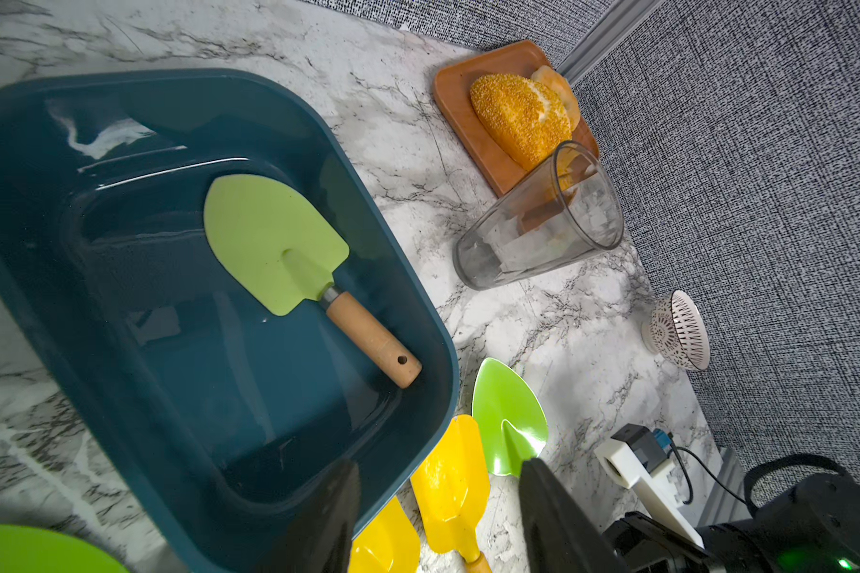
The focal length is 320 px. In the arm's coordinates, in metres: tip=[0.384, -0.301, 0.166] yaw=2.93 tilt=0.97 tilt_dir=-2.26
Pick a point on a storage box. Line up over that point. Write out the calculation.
Storage box: at (163, 372)
Spot straight below the gripper: (309, 444)
Offset right in the picture ≈ -0.084 m
Offset up in the picture ≈ 0.037 m
Picture right, in the arm's axes = (cos(yaw), sin(yaw)) = (cos(2.93), sin(2.93)) = (-0.978, 0.210)
Picture up, in the arm's axes = (-sin(yaw), cos(yaw)) = (-0.210, -0.978)
Move = offset right × picture right + offset up × picture up = -0.084 × (-0.978, 0.210) + 0.037 × (-0.210, -0.978) = (0.074, -0.054) m
Target = tip + move = (0.384, -0.301) + (0.074, -0.054) = (0.458, -0.355) m
Distance to move = √(0.074² + (-0.054)²) = 0.092 m
Already lined up (within 0.02 m)? 0.092 ≥ 0.02, so no
